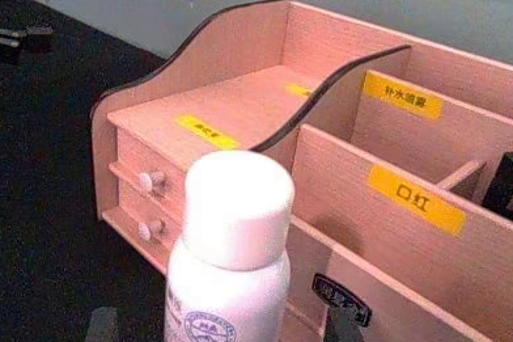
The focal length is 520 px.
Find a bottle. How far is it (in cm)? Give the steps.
Position in the image: (223, 307)
Endpoints: (165, 291), (285, 297)
Apparent size = √((285 − 165)² + (297 − 291)²) = 120 px
True size ≈ 4.1 cm
Distance = focal length × true size ÷ apparent size = 520 × 4.1 ÷ 120 = 17.8 cm
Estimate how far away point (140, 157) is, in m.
0.328
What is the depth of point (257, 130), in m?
0.329
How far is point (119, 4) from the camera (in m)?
0.713
